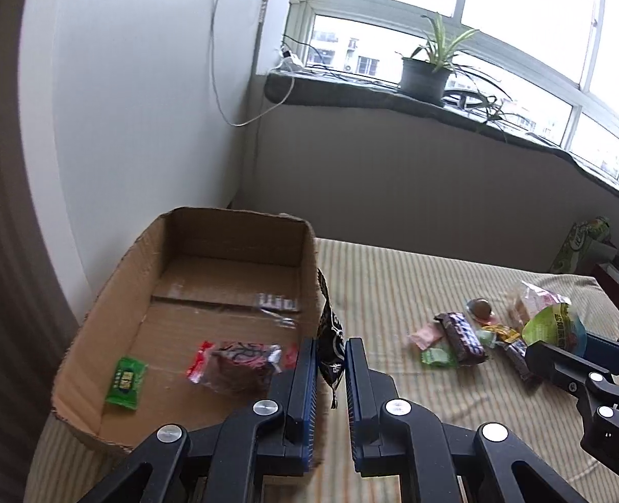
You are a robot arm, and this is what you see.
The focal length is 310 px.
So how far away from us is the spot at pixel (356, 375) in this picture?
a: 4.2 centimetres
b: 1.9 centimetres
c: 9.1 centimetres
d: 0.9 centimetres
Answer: c: 9.1 centimetres
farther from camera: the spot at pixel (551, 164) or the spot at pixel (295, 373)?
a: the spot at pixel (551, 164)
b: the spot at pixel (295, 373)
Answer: a: the spot at pixel (551, 164)
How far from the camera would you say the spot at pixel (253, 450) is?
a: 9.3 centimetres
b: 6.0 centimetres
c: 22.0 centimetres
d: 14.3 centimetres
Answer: b: 6.0 centimetres
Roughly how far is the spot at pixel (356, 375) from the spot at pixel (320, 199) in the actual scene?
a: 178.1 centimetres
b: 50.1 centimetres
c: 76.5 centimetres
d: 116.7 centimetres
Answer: c: 76.5 centimetres
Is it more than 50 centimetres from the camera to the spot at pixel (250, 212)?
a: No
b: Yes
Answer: a: No
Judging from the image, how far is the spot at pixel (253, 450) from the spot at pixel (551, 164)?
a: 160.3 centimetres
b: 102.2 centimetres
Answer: b: 102.2 centimetres
